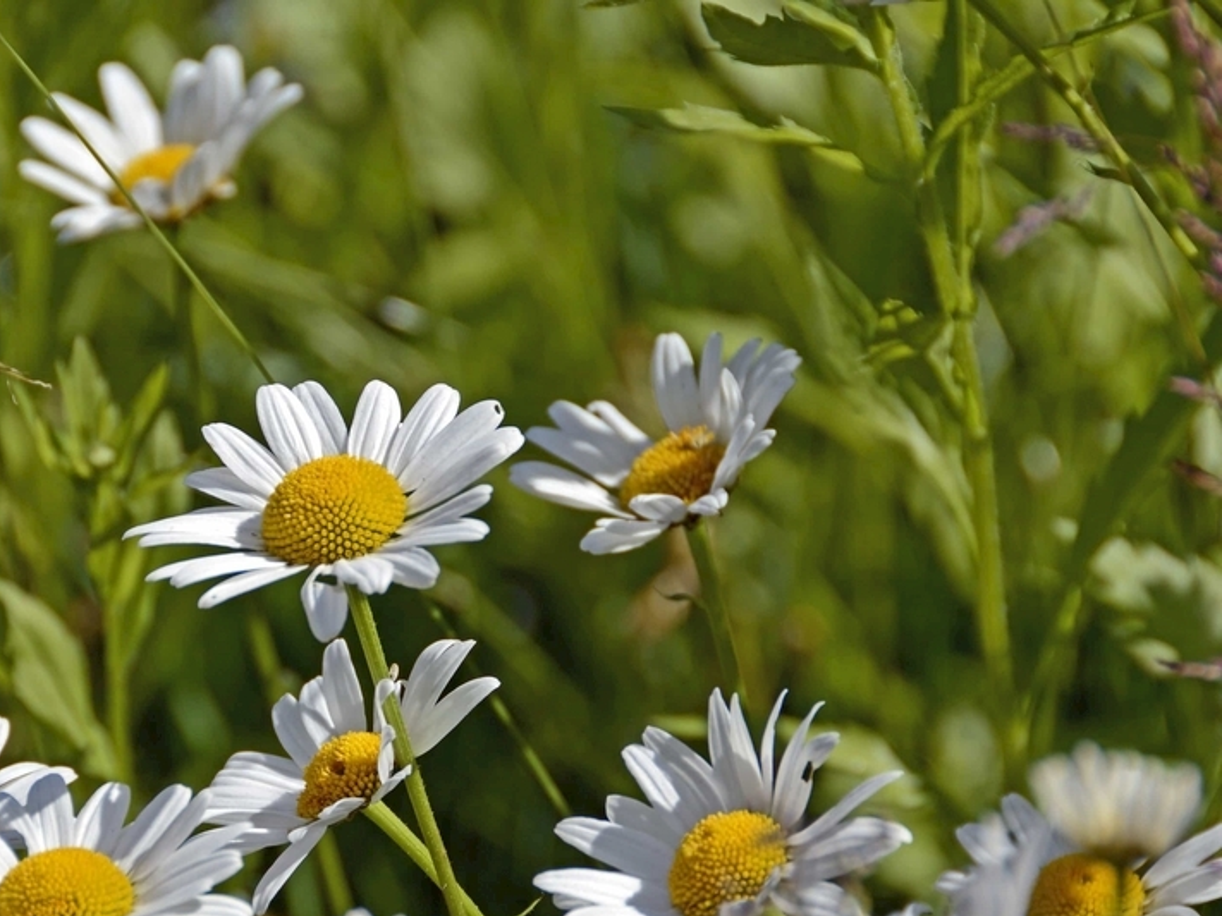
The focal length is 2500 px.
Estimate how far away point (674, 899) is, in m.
0.303
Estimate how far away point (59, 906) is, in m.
0.297
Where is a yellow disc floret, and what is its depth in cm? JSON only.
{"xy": [332, 511], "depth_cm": 31.5}
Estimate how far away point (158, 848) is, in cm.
30.7
